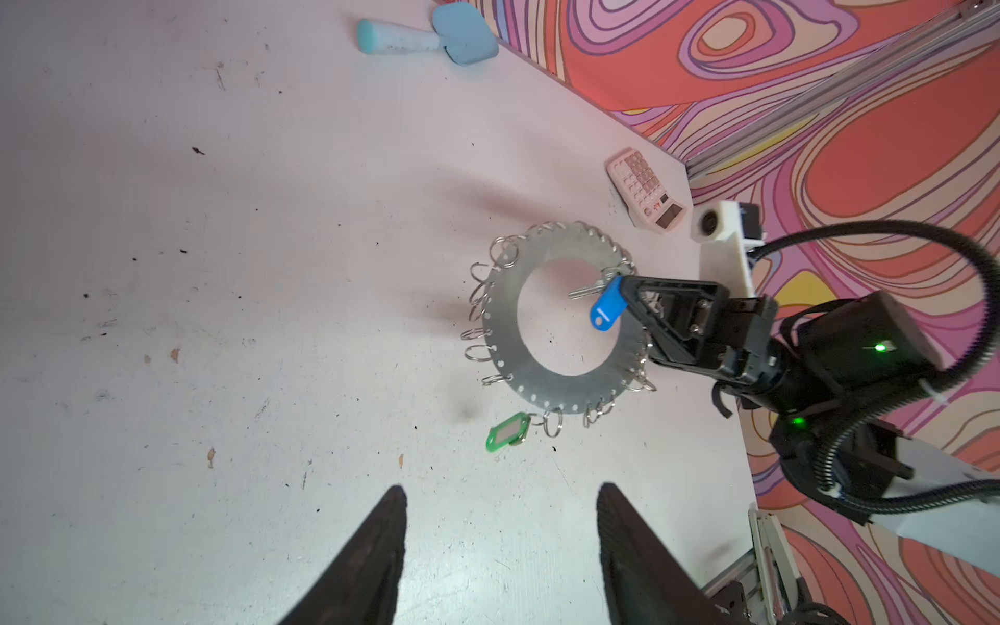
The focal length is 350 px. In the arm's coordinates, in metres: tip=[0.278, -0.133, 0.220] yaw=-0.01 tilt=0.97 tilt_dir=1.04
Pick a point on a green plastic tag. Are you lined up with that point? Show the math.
Green plastic tag: at (508, 432)
Spot straight below the gripper: (325, 464)
Error right in the picture ≈ 0.144 m
Error up in the picture ≈ 0.020 m
Picture right, in the arm's axes = (cos(yaw), sin(yaw)) = (cos(-0.01), sin(-0.01)) = (1.000, -0.010)
Picture up, in the arm's axes = (-sin(yaw), cos(yaw)) = (0.010, 1.000)
Move = error right × picture right + error up × picture up = 0.144 × (1.000, -0.010) + 0.020 × (0.010, 1.000) = (0.144, 0.019) m
Goal = tip + move = (0.278, -0.133) + (0.144, 0.019) = (0.422, -0.114) m
Length of the move = √(0.144² + 0.019²) = 0.145 m
Lined up (within 0.02 m)? 0.145 ≥ 0.02, so no
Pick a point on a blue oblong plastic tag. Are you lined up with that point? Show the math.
Blue oblong plastic tag: at (607, 306)
Spot straight below the gripper: (325, 464)
Error right in the picture ≈ 0.166 m
Error up in the picture ≈ 0.110 m
Picture right, in the arm's axes = (cos(yaw), sin(yaw)) = (cos(-0.01), sin(-0.01)) = (1.000, -0.010)
Picture up, in the arm's axes = (-sin(yaw), cos(yaw)) = (0.010, 1.000)
Move = error right × picture right + error up × picture up = 0.166 × (1.000, -0.010) + 0.110 × (0.010, 1.000) = (0.167, 0.108) m
Goal = tip + move = (0.278, -0.133) + (0.167, 0.108) = (0.445, -0.025) m
Length of the move = √(0.167² + 0.108²) = 0.199 m
Lined up (within 0.02 m)? 0.199 ≥ 0.02, so no
